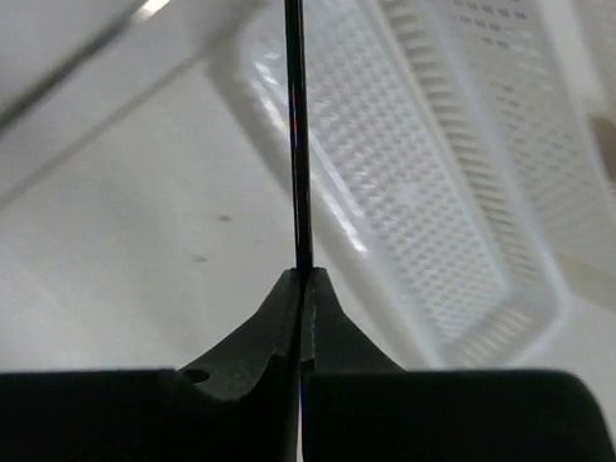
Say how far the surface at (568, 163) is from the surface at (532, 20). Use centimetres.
Close to 7.7 centimetres.
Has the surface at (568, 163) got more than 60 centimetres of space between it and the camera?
Nope.
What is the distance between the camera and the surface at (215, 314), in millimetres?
295 millimetres, roughly.
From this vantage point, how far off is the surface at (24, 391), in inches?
I'd say 1.3 inches.
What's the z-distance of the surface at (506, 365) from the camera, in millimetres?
Depth: 330 millimetres.
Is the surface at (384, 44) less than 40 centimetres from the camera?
Yep.
